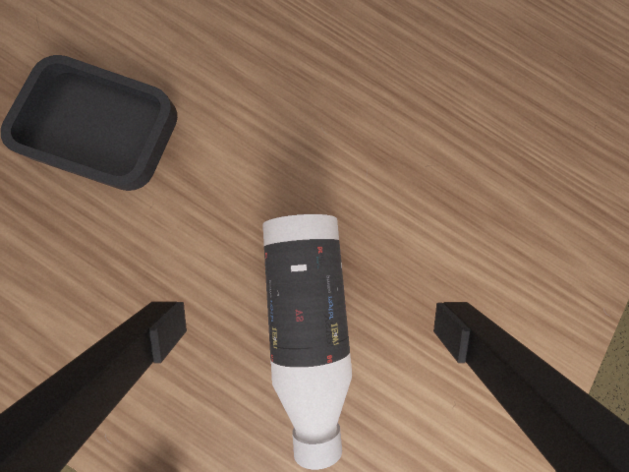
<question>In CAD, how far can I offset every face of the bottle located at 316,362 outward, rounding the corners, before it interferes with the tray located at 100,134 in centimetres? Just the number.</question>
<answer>9.9</answer>
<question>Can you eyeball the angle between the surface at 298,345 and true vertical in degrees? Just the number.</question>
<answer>73</answer>
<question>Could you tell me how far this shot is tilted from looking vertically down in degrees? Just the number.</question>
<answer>9</answer>
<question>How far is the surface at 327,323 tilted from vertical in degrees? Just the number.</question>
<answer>65</answer>
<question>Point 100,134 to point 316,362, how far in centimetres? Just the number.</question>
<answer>23.1</answer>
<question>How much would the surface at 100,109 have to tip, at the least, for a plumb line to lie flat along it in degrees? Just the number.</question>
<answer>90</answer>
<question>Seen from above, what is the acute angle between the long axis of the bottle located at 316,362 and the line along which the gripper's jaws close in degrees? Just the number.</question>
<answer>85</answer>
